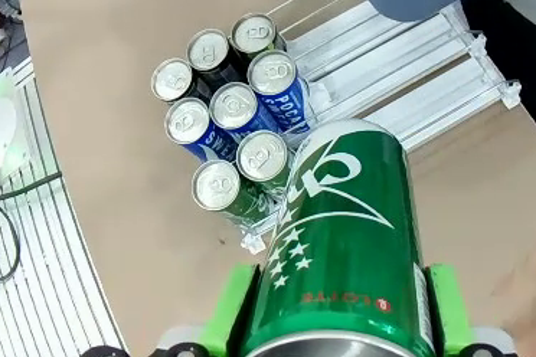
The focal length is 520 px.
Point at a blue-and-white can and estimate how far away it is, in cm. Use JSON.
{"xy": [273, 77], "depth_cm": 52.7}
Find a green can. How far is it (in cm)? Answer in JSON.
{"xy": [337, 351], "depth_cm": 9.8}
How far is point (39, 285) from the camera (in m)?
0.800
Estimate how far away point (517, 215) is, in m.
0.581
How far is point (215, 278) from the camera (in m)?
0.620
